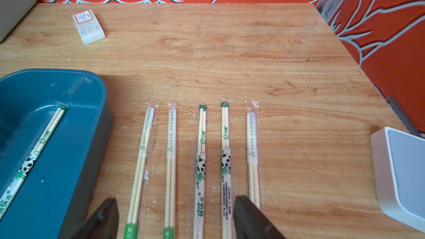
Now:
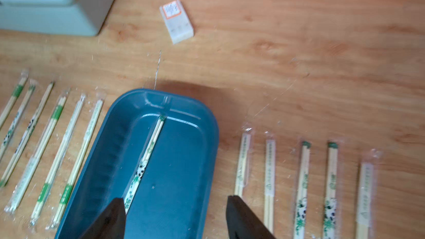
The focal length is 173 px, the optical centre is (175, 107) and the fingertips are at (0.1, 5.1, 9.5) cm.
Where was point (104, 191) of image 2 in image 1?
out of view
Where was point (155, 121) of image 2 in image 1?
[54, 111]
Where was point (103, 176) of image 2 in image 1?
out of view
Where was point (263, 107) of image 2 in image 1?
[167, 85]
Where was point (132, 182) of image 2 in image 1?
[12, 179]
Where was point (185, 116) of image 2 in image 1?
[88, 100]
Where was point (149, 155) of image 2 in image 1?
[43, 146]
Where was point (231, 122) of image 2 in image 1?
[137, 102]
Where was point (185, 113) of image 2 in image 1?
[88, 97]
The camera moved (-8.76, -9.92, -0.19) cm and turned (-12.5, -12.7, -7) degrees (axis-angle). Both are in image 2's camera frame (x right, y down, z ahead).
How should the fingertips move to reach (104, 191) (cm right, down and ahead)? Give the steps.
In image 1: out of view, so can't triangulate
Depth by eye ≈ 26.9 cm
Right of the camera ≈ -11.2 cm
Down from the camera ≈ 12.1 cm
From the fingertips = (right, down, depth) - fingertips = (-11.2, 12.1, 26.9) - (0.1, 5.1, 9.5) = (-11.3, 7.0, 17.4) cm
Between the fingers? no
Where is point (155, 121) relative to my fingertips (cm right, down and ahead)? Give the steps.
In image 1: (54, 111)
Lens distortion: small
Corrected for the turn = (54, 111) rotated by (12.5, 12.7, 7) degrees = (104, 63)
Parallax in y = 63 - 121 = -58 px
Pixels from centre = 63 - 107 = -44 px
Depth = (focal length × move down - pixels from centre × move ahead) / parallax = (173 × (-9.92) - (-44) × (-0.19)) / (-58) = (-1716.16 - 8.36) / (-58) = -1724.52 / (-58) = 29.7 cm
Right of the camera ≈ -3.5 cm
Down from the camera ≈ 2.2 cm
From the fingertips = (right, down, depth) - fingertips = (-3.5, 2.2, 29.7) - (0.1, 5.1, 9.5) = (-3.6, -2.9, 20.2) cm
Between the fingers? no
